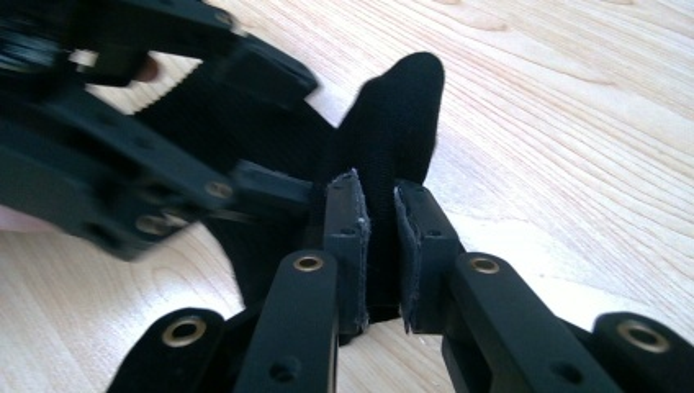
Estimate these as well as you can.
Q1. Depth reading at the spot at pixel <40, 272>? Round it.
A1. About 16 cm.

Q2. dist the spot at pixel <261, 79> to the spot at pixel <657, 46>? Round it.
A2. About 21 cm.

Q3. Could you estimate how far the spot at pixel <241, 67> is from the camera? Round it.
A3. About 15 cm.

Q4. Can you tell me which is farther away, the spot at pixel <657, 46> or the spot at pixel <81, 236>?
A4. The spot at pixel <657, 46>.

Q5. What's the depth of the spot at pixel <198, 153> in this frame? Round it.
A5. About 18 cm.

